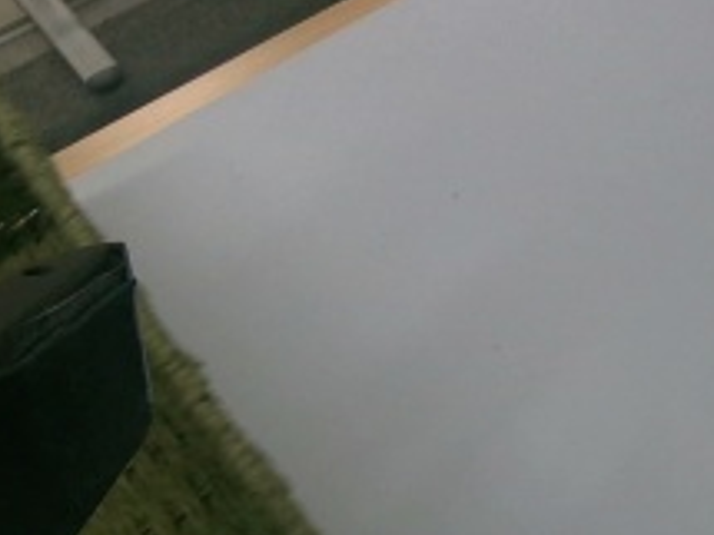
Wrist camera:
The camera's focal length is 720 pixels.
Q1. Say the depth of the spot at 685,101. Measure in cm. Leave out the unit.
A1. 33.0

Q2. So how far away from us is the spot at 436,480 in this picture in cm? Leave out the unit.
A2. 24.6

Q3. Need to know the nearer one: the spot at 383,74 or the spot at 320,4.
A3. spot at 383,74

Q4. What's the camera's distance to the spot at 164,111 in cm? Leave out the unit.
A4. 37.9

Q5. The spot at 54,397 or the spot at 542,44: which one is farther away from the camera?
A5. spot at 542,44

Q6. From the spot at 436,480, how far is the spot at 320,4 in cm? Leave out the unit.
A6. 137.6

Q7. Determine the distance from the spot at 54,397 to the spot at 164,111. Measure in cm. Leave out the unit.
A7. 32.2

